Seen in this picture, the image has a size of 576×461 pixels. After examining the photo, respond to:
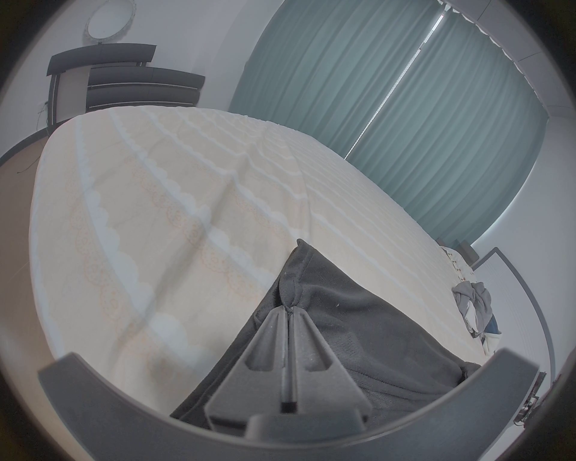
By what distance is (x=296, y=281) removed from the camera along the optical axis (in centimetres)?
12.5

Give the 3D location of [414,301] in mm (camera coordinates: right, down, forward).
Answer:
(228, 127, 217)

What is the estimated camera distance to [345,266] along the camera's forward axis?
0.191m

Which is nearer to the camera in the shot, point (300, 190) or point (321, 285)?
point (321, 285)

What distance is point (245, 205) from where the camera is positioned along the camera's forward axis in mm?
178

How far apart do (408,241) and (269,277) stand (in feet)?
1.774

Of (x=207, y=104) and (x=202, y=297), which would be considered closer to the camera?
(x=202, y=297)

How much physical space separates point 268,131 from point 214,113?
20.6 centimetres

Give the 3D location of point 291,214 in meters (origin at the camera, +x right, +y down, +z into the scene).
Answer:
(0.006, -0.022, 0.208)

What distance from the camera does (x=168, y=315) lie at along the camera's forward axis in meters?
0.073

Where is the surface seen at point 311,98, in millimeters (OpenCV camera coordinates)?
(239, -1321, 1256)

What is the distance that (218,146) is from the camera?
24.8 centimetres

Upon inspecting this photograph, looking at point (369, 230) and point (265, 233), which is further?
point (369, 230)

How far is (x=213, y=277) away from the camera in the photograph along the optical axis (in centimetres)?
10.7

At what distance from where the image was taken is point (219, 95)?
4.655 ft

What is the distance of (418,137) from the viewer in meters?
0.998

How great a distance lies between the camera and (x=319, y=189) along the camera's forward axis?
1.077 ft

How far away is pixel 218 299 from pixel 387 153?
1.658 m

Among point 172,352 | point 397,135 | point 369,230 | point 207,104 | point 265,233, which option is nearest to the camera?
point 172,352

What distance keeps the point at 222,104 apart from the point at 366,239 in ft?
7.496

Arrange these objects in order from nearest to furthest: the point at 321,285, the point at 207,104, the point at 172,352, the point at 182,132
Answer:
the point at 172,352 < the point at 321,285 < the point at 182,132 < the point at 207,104

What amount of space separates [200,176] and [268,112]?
6.067 feet

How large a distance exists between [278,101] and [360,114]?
87.2cm
